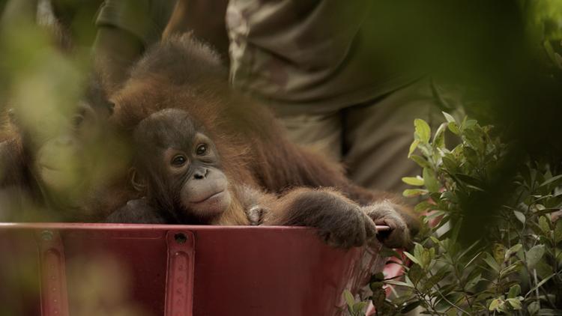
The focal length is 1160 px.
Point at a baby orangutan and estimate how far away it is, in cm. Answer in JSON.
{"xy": [230, 187], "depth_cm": 173.5}
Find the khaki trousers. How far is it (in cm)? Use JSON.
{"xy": [370, 135], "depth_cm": 227.7}
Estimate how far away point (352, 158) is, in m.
2.320
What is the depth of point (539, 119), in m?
0.806
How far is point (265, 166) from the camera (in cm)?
188.5
